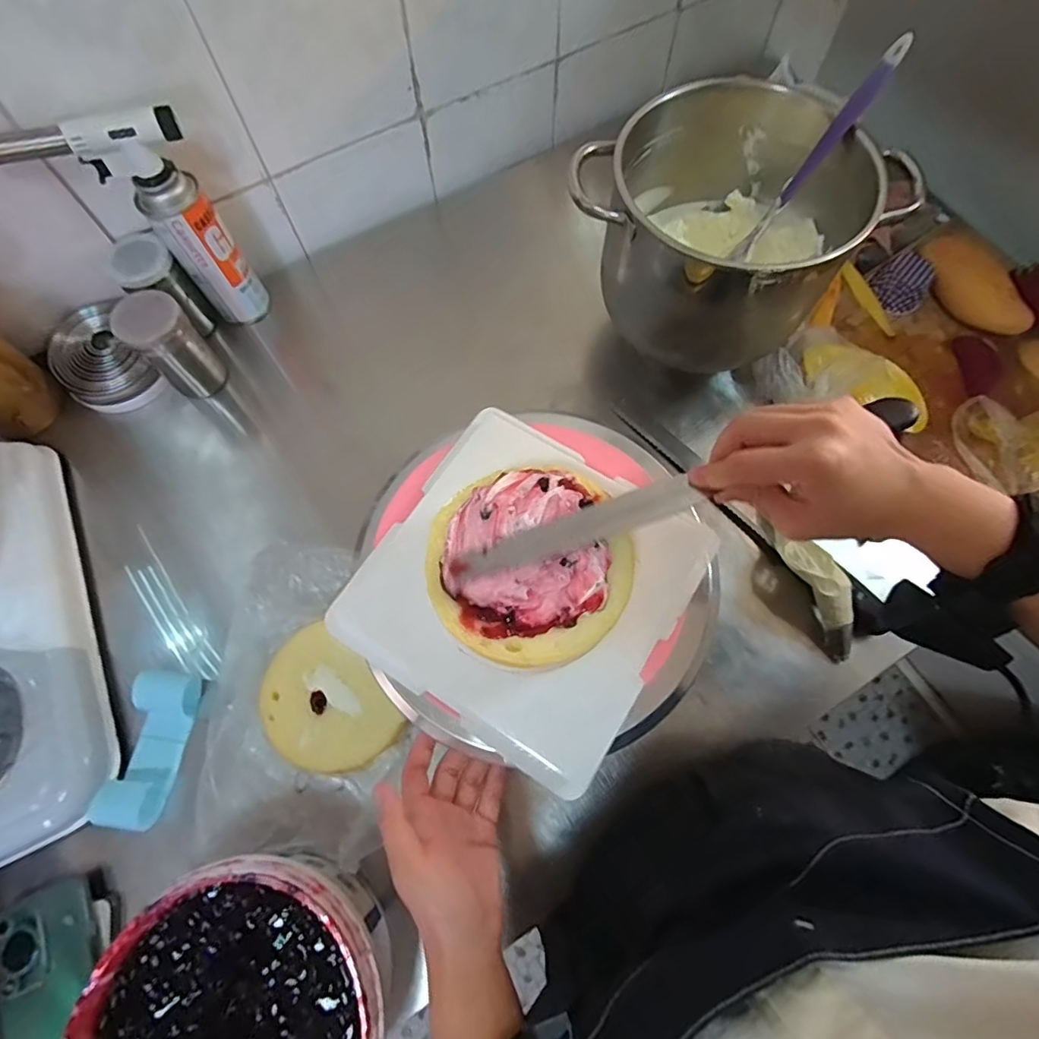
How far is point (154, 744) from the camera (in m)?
0.486
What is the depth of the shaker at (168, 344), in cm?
61.5
